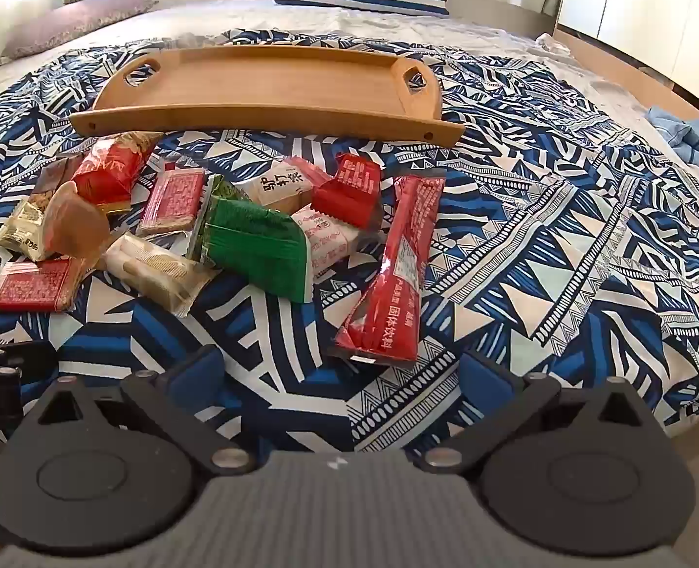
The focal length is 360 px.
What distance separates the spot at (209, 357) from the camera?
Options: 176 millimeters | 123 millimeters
123 millimeters
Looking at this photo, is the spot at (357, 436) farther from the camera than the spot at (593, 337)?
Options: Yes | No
No
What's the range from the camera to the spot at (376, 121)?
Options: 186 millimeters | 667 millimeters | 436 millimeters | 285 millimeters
285 millimeters
